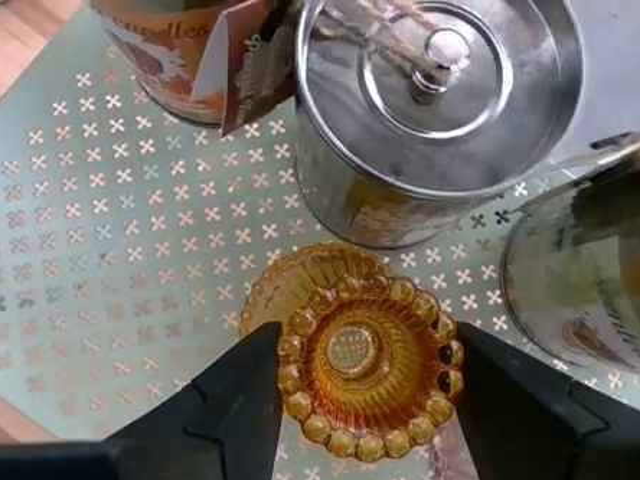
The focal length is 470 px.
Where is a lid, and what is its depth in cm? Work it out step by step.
Position in the image: (440, 95)
Endpoints: (300, 98), (577, 98)
Size in the image = 577 - 300 = 277 px
True size ≈ 7.3 cm
Distance from the camera = focal length × true size / size in the image = 470 × 7.3 / 277 = 12.4 cm
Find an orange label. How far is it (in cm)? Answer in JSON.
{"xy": [162, 38], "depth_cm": 13.7}
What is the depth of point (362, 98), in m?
0.117
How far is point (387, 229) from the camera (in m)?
0.162
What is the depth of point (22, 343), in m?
0.189
